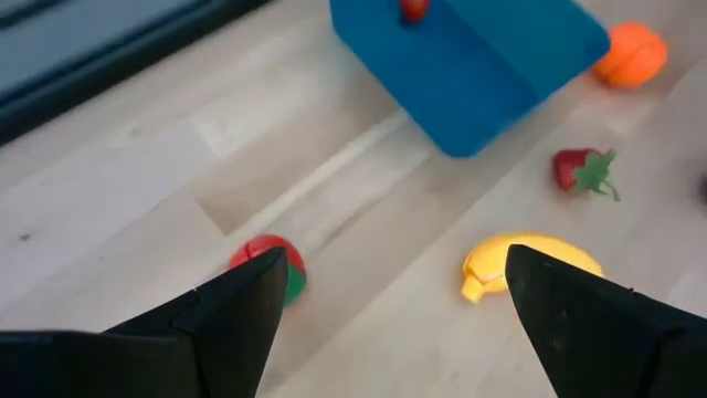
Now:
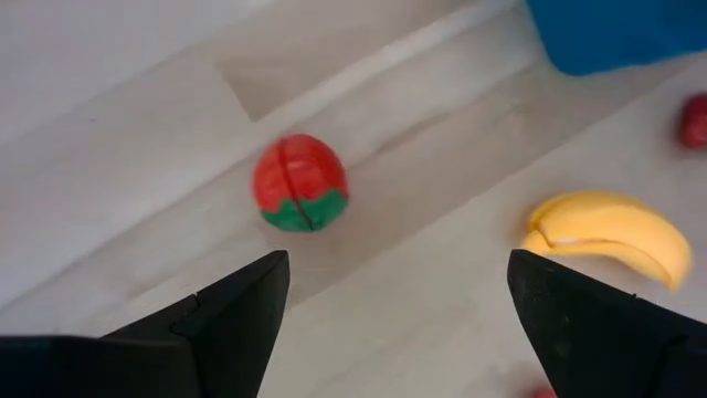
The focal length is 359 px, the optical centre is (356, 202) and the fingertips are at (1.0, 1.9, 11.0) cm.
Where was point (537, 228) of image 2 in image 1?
[471, 273]
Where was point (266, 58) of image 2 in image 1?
[233, 189]
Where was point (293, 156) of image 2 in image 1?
[256, 248]
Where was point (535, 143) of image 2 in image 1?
[449, 210]
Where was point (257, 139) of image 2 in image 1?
[231, 248]
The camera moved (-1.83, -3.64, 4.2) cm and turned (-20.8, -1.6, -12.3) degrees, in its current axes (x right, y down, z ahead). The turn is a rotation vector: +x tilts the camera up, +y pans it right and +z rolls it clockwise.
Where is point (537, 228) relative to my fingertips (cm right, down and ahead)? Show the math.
Match in image 1: (471, 273)
Lens distortion: small
Without the rotation = (471, 273) rotated by (20.8, 1.6, 12.3) degrees = (476, 166)
Parallax in y = 166 - 228 = -62 px
Pixels from centre = 166 - 202 = -36 px
Depth = (focal length * move down - pixels from centre * move ahead) / parallax = (359 * (-3.64) - (-36) * 4.2) / (-62) = (-1306.76 - (-151.2)) / (-62) = -1155.56 / (-62) = 18.6 cm
Right of the camera = (x - centre x) * depth / focal length = (537 - 356) * 18.6 / 359 = 9.4 cm
Down from the camera = (y - centre y) * depth / focal length = (228 - 202) * 18.6 / 359 = 1.3 cm
Offset = (right, down, depth) - fingertips = (9.4, 1.3, 18.6) - (1.0, 1.9, 11.0) = (8.4, -0.6, 7.6) cm
Is that point where the fingertips would close? no
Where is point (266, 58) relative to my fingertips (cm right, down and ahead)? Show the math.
Match in image 1: (233, 189)
Lens distortion: small
Without the rotation = (233, 189) rotated by (20.8, 1.6, 12.3) degrees = (254, 24)
Parallax in y = 24 - 58 = -34 px
Pixels from centre = 24 - 202 = -178 px
Depth = (focal length * move down - pixels from centre * move ahead) / parallax = (359 * (-3.64) - (-178) * 4.2) / (-34) = (-1306.76 - (-747.6)) / (-34) = -559.16 / (-34) = 16.4 cm
Right of the camera = (x - centre x) * depth / focal length = (266 - 356) * 16.4 / 359 = -4.1 cm
Down from the camera = (y - centre y) * depth / focal length = (58 - 202) * 16.4 / 359 = -6.6 cm
Offset = (right, down, depth) - fingertips = (-4.1, -6.6, 16.4) - (1.0, 1.9, 11.0) = (-5.1, -8.5, 5.4) cm
Is that point where the fingertips would close? no
